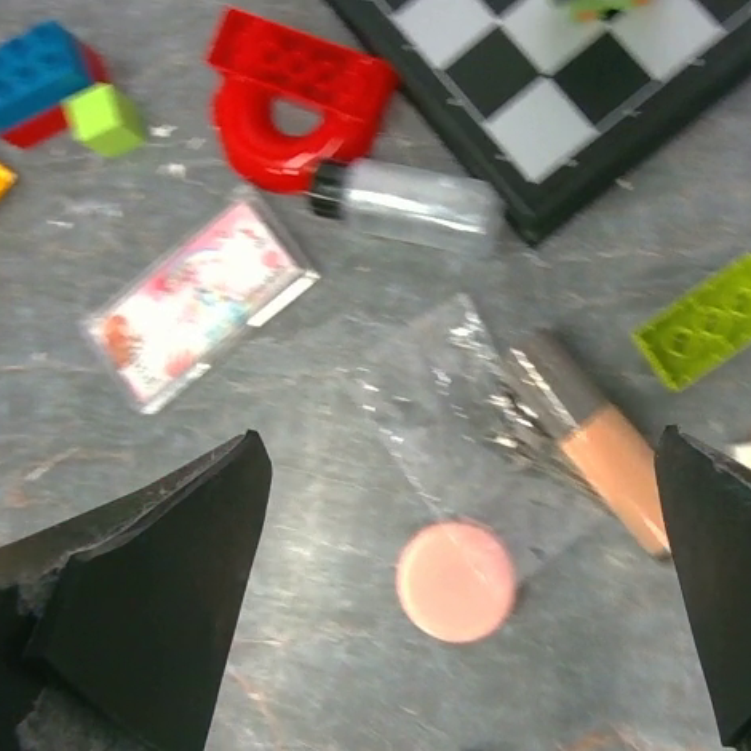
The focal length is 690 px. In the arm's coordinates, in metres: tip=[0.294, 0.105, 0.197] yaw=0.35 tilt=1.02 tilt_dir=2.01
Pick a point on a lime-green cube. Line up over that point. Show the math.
Lime-green cube: pixel (106, 123)
Spot straight below the gripper: (522, 452)
Gap right in the image: about -0.212 m
Gap up in the image: about 0.170 m
Image right, in the arm's axes = (cos(yaw), sin(yaw)) = (cos(0.35), sin(0.35)) = (0.939, 0.343)
Image up, in the arm's axes = (-sin(yaw), cos(yaw)) = (-0.343, 0.939)
Move = gap right * image right + gap up * image up = -0.212 * (0.939, 0.343) + 0.170 * (-0.343, 0.939) = (-0.257, 0.087) m
New position = tip + move = (0.294, 0.105) + (-0.257, 0.087) = (0.037, 0.192) m
Distance to move = sqrt((-0.257)^2 + 0.087^2) = 0.271 m
Lined up already (within 0.02 m)? 0.271 >= 0.02, so no
